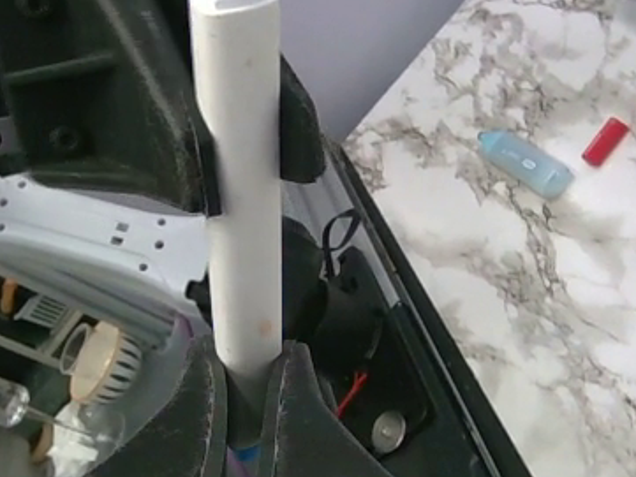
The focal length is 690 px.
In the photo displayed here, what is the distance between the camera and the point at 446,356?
1.546 ft

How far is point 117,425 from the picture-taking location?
804mm

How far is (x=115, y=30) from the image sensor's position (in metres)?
0.110

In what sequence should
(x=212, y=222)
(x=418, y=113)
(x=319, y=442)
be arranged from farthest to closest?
1. (x=418, y=113)
2. (x=212, y=222)
3. (x=319, y=442)

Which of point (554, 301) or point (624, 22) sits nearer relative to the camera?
point (554, 301)

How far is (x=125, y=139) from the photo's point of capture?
123mm

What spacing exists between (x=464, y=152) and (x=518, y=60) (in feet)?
0.277

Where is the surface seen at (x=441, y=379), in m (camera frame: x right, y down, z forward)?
(0.082, 0.095, 0.464)

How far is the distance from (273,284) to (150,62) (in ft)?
0.138

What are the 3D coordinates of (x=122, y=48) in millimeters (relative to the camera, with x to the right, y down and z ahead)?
(-31, -30, 109)

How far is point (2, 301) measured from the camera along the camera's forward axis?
2.346 m

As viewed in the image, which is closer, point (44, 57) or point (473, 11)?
point (44, 57)

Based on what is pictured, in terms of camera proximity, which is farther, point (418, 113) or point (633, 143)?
point (418, 113)

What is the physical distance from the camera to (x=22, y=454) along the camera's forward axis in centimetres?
280.5

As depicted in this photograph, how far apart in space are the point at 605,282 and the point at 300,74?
0.407 metres

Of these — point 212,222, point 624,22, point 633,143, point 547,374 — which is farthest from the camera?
point 624,22

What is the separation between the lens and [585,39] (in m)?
0.515

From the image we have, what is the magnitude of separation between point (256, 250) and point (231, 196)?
0.011 meters

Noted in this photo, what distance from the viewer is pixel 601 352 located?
1.262 feet

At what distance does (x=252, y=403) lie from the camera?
103 mm

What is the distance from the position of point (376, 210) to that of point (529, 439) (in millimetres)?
272

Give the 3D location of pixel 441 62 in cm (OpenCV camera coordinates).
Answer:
(11.3, -16.1, 64.8)

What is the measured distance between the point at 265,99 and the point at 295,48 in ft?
2.027
